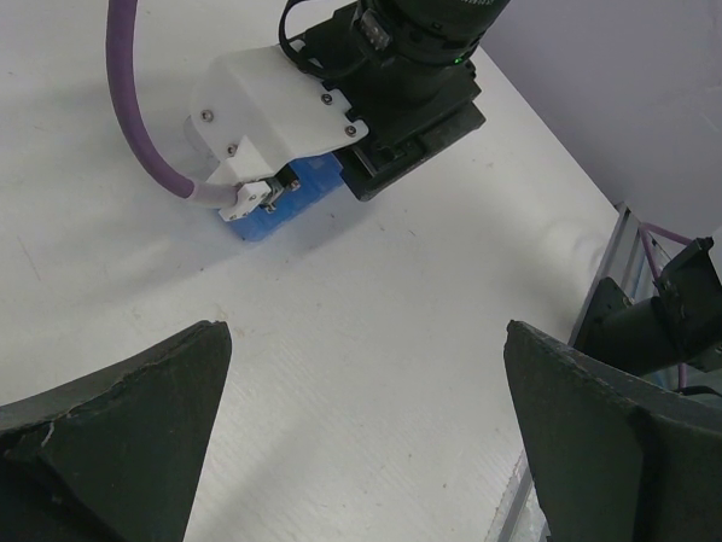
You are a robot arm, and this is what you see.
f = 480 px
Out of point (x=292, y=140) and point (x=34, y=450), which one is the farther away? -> Ranking point (x=292, y=140) and point (x=34, y=450) by depth, the farther comes out as point (x=292, y=140).
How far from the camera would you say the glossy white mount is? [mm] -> The glossy white mount sits 214 mm from the camera.
